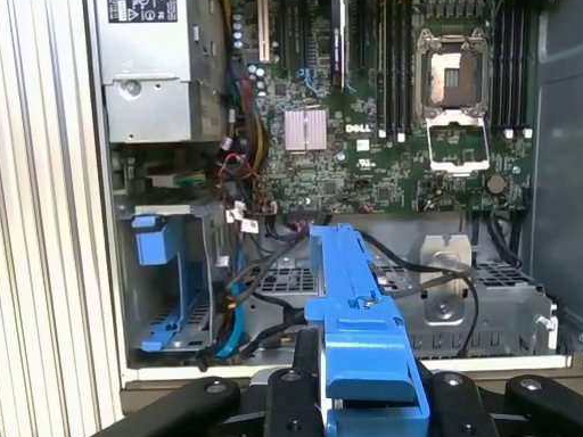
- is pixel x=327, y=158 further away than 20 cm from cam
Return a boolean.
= true
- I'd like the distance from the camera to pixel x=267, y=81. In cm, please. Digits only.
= 48.2
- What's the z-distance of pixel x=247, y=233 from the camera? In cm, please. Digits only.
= 46.8
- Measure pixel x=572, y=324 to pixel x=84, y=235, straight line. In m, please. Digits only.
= 0.534
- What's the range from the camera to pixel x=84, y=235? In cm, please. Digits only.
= 55.3
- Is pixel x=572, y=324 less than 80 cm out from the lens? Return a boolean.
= true
